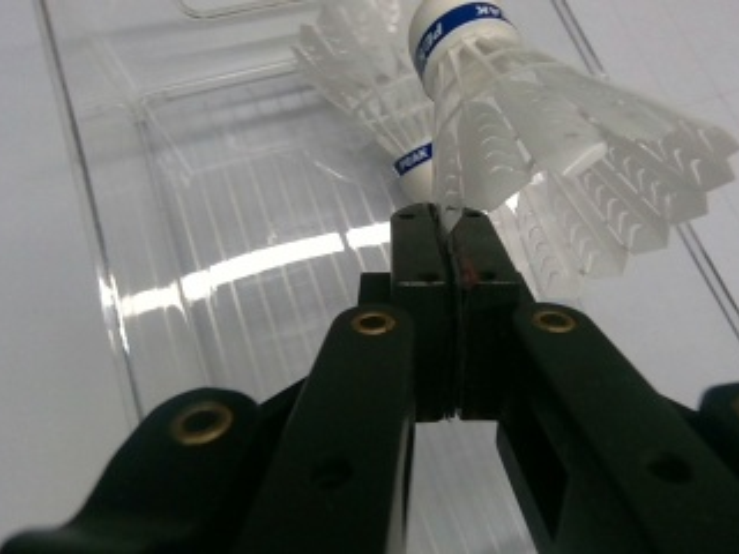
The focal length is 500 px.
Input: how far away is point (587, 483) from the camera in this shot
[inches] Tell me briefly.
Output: Relative to the camera, point (587, 483) sits at a depth of 2.2 inches.
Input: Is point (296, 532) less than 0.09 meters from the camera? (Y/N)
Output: Y
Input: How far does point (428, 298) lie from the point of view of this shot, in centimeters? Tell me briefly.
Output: In this image, the depth of point (428, 298) is roughly 8.8 centimeters.
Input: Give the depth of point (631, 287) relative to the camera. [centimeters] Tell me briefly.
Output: The z-distance from the camera to point (631, 287) is 30.6 centimeters.
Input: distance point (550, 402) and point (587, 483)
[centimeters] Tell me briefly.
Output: The vector from point (550, 402) to point (587, 483) has a length of 1.2 centimeters.
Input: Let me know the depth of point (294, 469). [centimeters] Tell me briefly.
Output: The distance between the lens and point (294, 469) is 5.5 centimeters.
